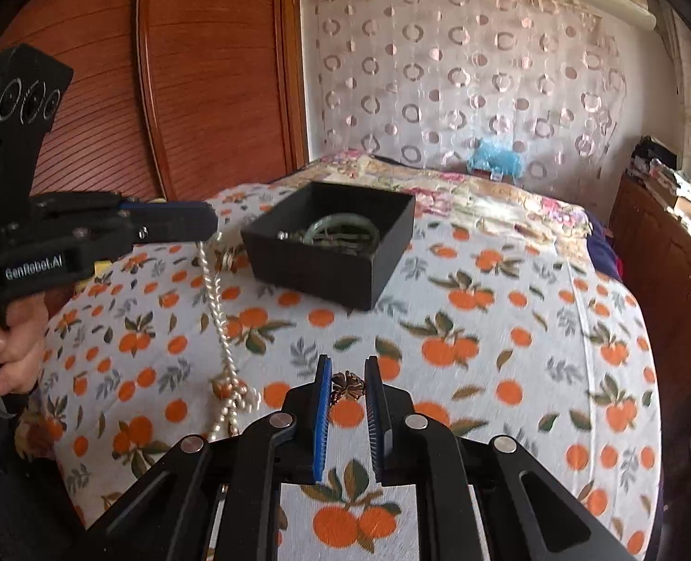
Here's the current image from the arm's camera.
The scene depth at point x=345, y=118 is 203 centimetres.
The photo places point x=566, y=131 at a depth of 129 centimetres.
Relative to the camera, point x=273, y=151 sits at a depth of 127 centimetres.
